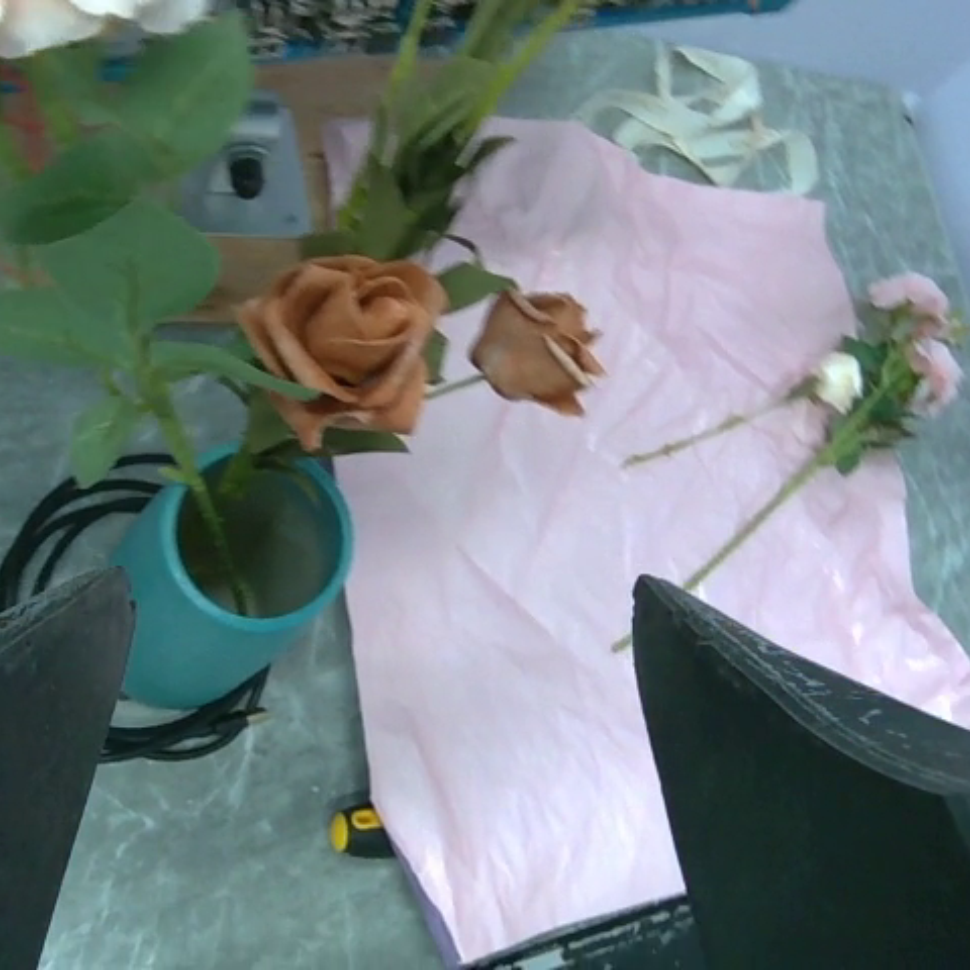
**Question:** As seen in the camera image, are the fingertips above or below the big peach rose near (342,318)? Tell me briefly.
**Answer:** The fingertips appear below the big peach rose near (342,318) in the camera image.

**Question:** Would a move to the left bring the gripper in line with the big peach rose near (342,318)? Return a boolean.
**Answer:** true

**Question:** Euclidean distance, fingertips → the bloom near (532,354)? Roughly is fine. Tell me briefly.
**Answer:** Close to 151 mm.

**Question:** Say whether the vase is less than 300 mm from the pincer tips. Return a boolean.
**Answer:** true

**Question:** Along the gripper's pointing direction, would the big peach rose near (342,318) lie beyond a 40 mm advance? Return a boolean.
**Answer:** true

